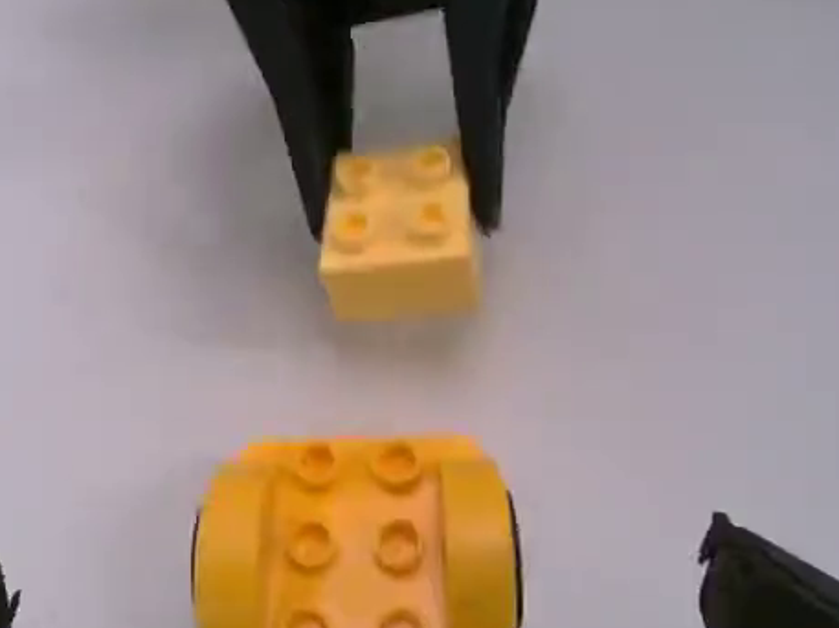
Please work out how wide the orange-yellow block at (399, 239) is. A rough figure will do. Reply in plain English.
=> About 3 cm across.
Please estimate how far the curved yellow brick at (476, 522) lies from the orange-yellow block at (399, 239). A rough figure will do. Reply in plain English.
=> That's roughly 6 cm.
